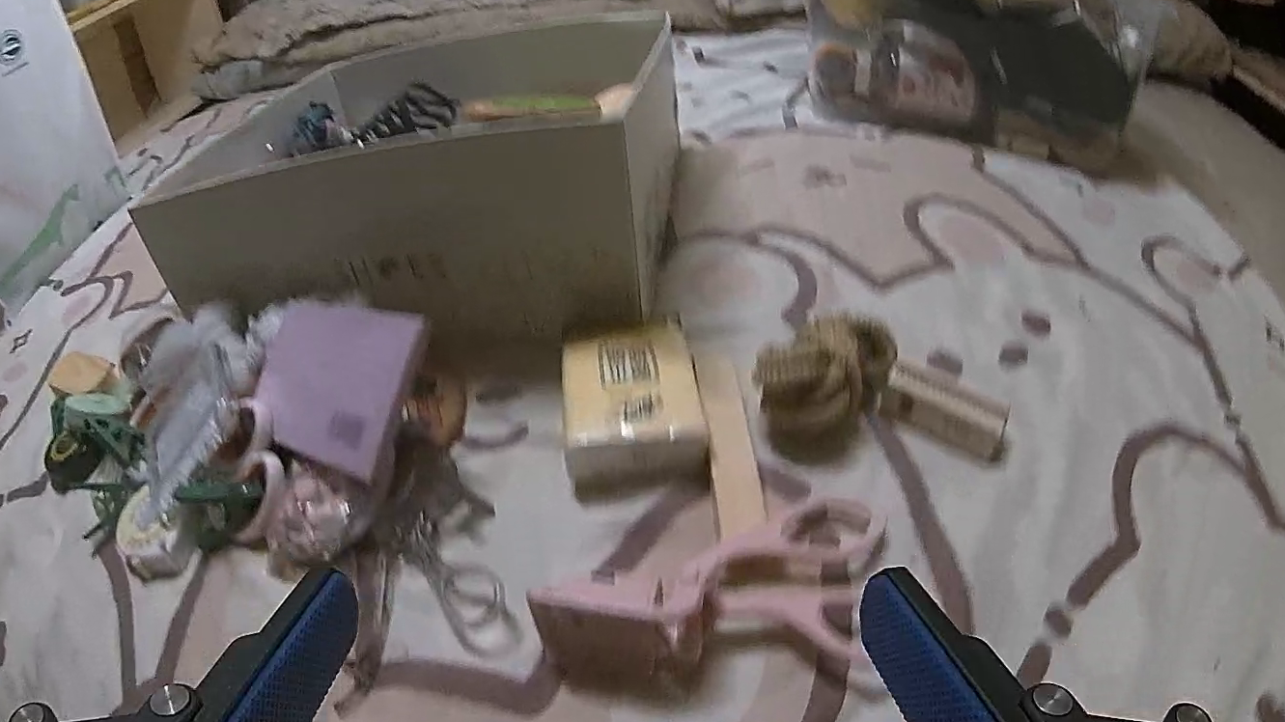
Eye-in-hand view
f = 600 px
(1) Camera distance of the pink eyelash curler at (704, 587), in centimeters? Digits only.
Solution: 17.3
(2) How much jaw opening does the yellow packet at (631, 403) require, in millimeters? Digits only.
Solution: 53
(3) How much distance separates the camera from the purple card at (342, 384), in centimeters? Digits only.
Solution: 22.5
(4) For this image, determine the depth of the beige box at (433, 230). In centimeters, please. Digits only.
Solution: 25.0
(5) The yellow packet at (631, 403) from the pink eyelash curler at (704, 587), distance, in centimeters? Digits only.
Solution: 8.0
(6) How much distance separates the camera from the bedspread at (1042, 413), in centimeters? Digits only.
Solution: 22.7
